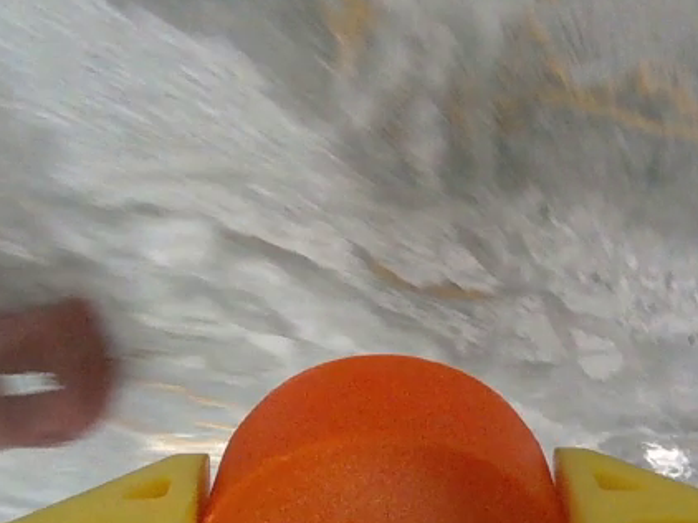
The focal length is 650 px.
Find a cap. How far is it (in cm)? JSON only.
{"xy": [382, 507], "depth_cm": 7.6}
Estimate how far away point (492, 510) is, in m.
0.076
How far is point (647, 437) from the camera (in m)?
0.181
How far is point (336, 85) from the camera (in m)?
0.175
